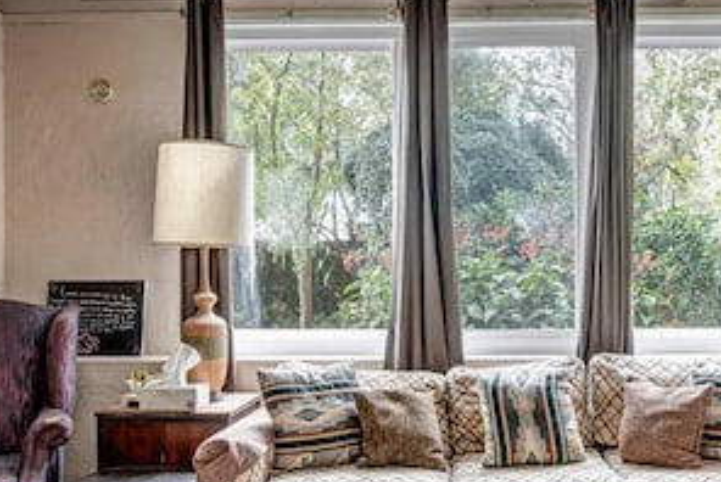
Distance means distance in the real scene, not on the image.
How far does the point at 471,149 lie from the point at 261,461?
72.4 inches

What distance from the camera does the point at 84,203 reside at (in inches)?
177

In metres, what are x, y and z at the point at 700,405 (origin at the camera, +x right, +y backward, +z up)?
(1.34, -3.21, -0.65)

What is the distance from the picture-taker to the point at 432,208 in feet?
13.2

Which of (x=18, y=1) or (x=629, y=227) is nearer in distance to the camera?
(x=629, y=227)

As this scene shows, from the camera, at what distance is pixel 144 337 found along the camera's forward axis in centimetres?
438

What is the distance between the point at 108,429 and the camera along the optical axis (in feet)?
12.0

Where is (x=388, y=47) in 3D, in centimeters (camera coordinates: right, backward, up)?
(15, -433, 95)

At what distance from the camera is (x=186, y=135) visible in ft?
14.2

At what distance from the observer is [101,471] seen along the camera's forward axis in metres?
3.62

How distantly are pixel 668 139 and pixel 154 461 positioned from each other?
2734 millimetres

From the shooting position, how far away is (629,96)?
3913 millimetres

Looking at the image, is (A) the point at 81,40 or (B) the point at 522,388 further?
(A) the point at 81,40

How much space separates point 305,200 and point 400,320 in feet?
2.67

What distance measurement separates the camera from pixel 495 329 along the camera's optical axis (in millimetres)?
4199

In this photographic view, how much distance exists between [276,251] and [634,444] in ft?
6.70

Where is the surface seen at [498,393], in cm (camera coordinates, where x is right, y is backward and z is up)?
(56, -344, -62)

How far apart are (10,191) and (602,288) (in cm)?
291

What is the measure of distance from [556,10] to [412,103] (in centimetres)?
84

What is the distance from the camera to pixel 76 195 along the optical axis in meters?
4.51

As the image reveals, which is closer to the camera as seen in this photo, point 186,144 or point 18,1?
point 186,144
